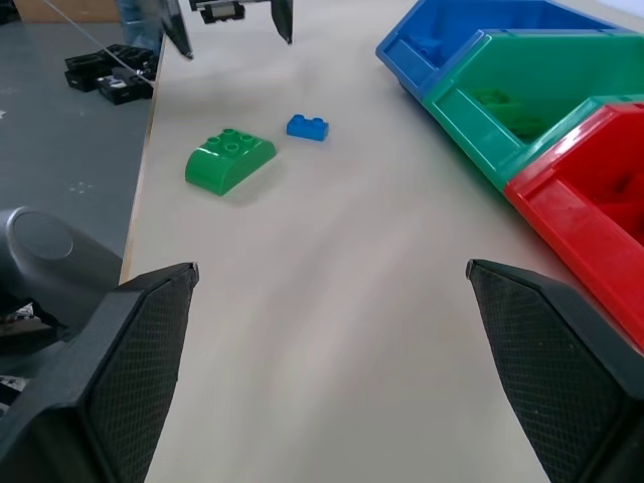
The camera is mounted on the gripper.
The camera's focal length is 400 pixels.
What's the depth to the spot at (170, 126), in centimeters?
31.1

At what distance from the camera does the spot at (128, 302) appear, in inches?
2.8

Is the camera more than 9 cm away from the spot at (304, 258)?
Yes

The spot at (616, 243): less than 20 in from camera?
Yes

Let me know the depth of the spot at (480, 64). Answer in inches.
11.5

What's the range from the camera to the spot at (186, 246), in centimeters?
22.2

